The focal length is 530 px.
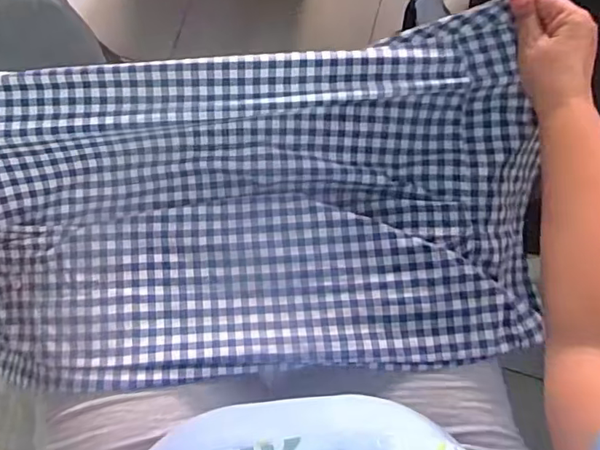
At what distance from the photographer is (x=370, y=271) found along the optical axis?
20.50 inches

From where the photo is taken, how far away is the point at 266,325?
501 mm

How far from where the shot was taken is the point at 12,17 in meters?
0.665

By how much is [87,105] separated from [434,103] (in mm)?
345

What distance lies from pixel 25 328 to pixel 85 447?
0.420ft

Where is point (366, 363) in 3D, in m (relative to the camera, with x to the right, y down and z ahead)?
(0.060, 0.128, 0.502)

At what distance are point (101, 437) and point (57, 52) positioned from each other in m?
0.498

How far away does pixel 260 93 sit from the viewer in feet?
1.682

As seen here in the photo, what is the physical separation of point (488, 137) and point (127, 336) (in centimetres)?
40.1

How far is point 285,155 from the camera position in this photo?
1.737 ft

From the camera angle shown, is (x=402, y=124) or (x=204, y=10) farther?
(x=204, y=10)

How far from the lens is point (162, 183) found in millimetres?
526

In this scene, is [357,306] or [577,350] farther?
[357,306]

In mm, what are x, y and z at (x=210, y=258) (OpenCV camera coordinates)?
(-89, 32, 512)

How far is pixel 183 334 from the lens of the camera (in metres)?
0.490

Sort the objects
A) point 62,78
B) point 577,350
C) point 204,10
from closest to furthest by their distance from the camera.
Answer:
point 577,350 < point 62,78 < point 204,10

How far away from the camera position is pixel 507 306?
1.740 feet

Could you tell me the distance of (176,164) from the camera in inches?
20.84

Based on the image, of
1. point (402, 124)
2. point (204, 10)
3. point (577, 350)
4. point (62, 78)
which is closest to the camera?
point (577, 350)

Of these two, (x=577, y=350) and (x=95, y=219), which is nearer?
(x=577, y=350)

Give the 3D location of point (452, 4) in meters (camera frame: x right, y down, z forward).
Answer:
(0.184, -0.271, 0.660)

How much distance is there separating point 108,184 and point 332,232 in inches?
9.28

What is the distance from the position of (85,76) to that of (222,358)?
29.8 centimetres
